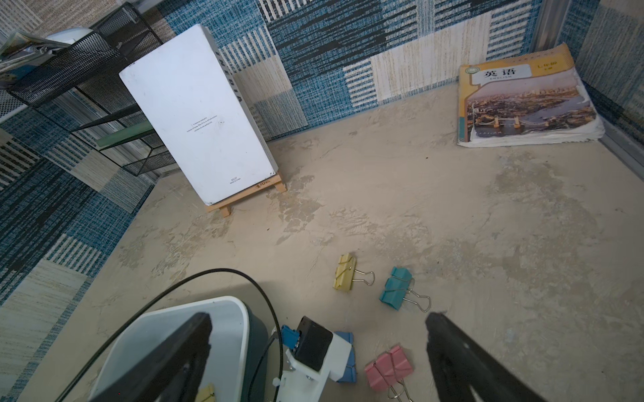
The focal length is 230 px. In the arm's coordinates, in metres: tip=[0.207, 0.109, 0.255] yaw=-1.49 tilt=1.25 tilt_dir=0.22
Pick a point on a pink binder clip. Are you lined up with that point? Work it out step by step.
Pink binder clip: pixel (385, 372)
Where the gripper would land if it went straight down: (394, 393)
Gap right in the image ≈ -0.007 m
Gap up in the image ≈ 0.019 m
Image right, in the arm's axes = (cos(yaw), sin(yaw)) = (cos(-1.49), sin(-1.49)) = (0.081, -0.997)
Image up, in the arm's axes = (-sin(yaw), cos(yaw)) = (0.997, 0.081)
Move = gap right × image right + gap up × image up = -0.007 × (0.081, -0.997) + 0.019 × (0.997, 0.081) = (0.018, 0.009) m
Goal = tip + move = (0.207, 0.109) + (0.018, 0.009) = (0.225, 0.118) m
Distance to move = √(0.018² + 0.009²) = 0.02012 m
Lined up (within 0.02 m)? 0.02012 ≥ 0.02, so no
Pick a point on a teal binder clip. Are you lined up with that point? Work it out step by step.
Teal binder clip: pixel (399, 285)
Where the gripper would land if it went straight down: (394, 393)
Gap right in the image ≈ 0.031 m
Gap up in the image ≈ 0.108 m
Image right, in the arm's axes = (cos(yaw), sin(yaw)) = (cos(-1.49), sin(-1.49)) = (0.081, -0.997)
Image up, in the arm's axes = (-sin(yaw), cos(yaw)) = (0.997, 0.081)
Move = gap right × image right + gap up × image up = 0.031 × (0.081, -0.997) + 0.108 × (0.997, 0.081) = (0.110, -0.022) m
Goal = tip + move = (0.207, 0.109) + (0.110, -0.022) = (0.317, 0.087) m
Distance to move = √(0.110² + (-0.022)²) = 0.112 m
Lined up (within 0.02 m)? 0.112 ≥ 0.02, so no
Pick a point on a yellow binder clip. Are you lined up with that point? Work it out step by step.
Yellow binder clip: pixel (345, 270)
Where the gripper would land if it went straight down: (394, 393)
Gap right in the image ≈ -0.043 m
Gap up in the image ≈ 0.140 m
Image right, in the arm's axes = (cos(yaw), sin(yaw)) = (cos(-1.49), sin(-1.49)) = (0.081, -0.997)
Image up, in the arm's axes = (-sin(yaw), cos(yaw)) = (0.997, 0.081)
Move = gap right × image right + gap up × image up = -0.043 × (0.081, -0.997) + 0.140 × (0.997, 0.081) = (0.136, 0.054) m
Goal = tip + move = (0.207, 0.109) + (0.136, 0.054) = (0.343, 0.163) m
Distance to move = √(0.136² + 0.054²) = 0.146 m
Lined up (within 0.02 m)? 0.146 ≥ 0.02, so no
